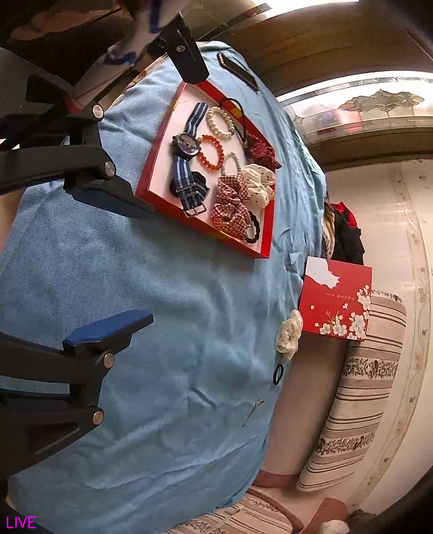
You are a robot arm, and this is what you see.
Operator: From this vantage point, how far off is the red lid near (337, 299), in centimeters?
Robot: About 49.8 centimetres
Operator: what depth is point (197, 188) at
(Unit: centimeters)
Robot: About 24.2 centimetres
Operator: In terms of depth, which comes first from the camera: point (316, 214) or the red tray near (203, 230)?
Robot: The red tray near (203, 230)
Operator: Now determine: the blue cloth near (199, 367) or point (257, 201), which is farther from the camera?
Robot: Point (257, 201)
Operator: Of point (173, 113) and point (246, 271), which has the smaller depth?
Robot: Point (173, 113)
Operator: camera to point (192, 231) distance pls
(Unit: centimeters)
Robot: About 26.6 centimetres
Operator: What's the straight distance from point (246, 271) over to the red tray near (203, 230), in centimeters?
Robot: About 12.9 centimetres
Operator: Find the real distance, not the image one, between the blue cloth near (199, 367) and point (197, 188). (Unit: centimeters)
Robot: About 24.6 centimetres
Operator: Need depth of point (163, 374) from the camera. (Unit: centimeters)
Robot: About 22.9 centimetres
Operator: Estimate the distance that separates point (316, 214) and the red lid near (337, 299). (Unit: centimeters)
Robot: About 31.1 centimetres
